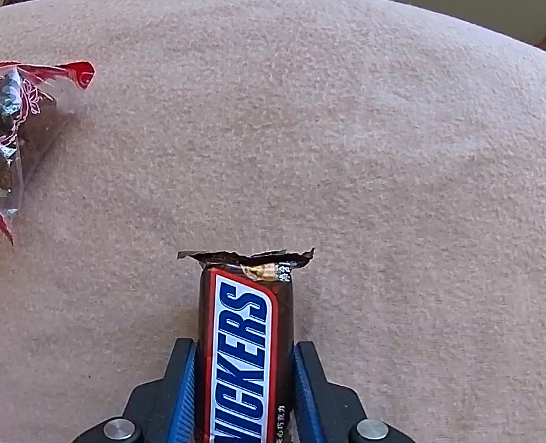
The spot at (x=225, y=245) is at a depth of 13 cm.
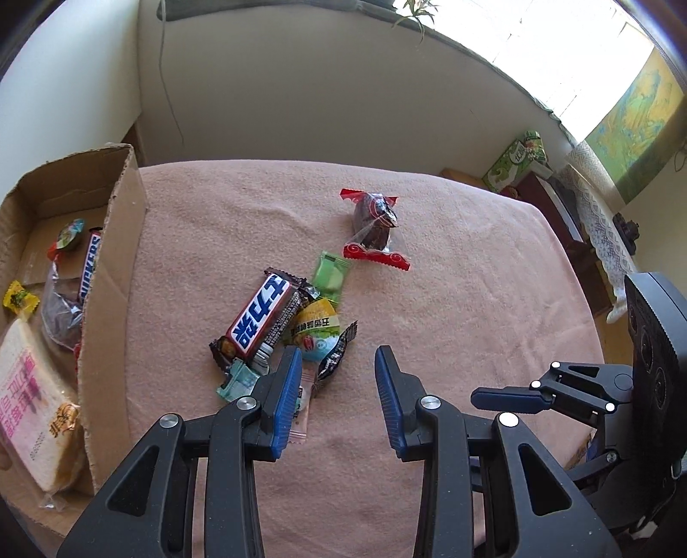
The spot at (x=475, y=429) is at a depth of 6 cm.
